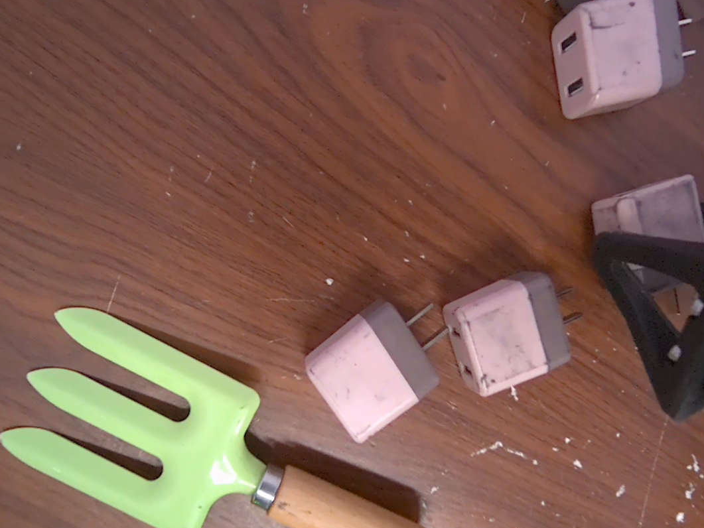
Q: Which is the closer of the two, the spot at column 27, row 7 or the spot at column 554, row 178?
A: spot at column 27, row 7
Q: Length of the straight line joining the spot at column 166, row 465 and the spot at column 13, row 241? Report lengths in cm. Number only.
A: 10.5
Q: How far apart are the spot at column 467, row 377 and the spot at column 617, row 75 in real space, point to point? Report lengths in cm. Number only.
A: 14.1
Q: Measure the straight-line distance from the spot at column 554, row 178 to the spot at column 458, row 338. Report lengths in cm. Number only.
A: 9.2
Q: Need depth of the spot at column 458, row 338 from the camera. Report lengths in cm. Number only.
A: 20.0
